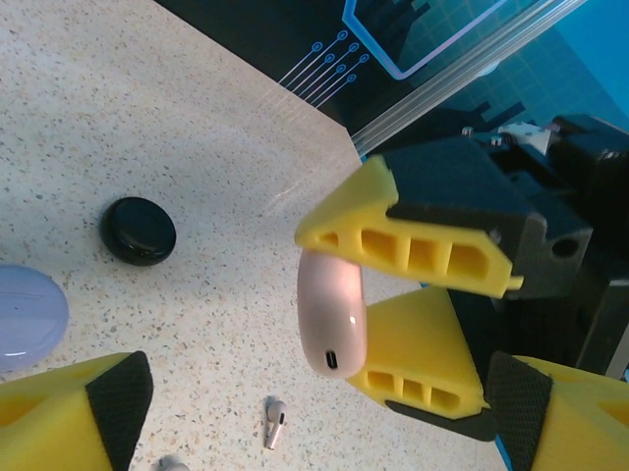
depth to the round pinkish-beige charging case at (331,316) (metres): 0.11
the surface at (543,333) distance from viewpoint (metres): 0.12
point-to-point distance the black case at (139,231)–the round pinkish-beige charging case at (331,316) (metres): 0.18
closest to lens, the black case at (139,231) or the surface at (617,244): surface at (617,244)
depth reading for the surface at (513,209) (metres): 0.09
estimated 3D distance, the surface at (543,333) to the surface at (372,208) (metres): 0.07
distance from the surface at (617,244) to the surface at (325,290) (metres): 0.08
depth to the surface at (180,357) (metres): 0.24
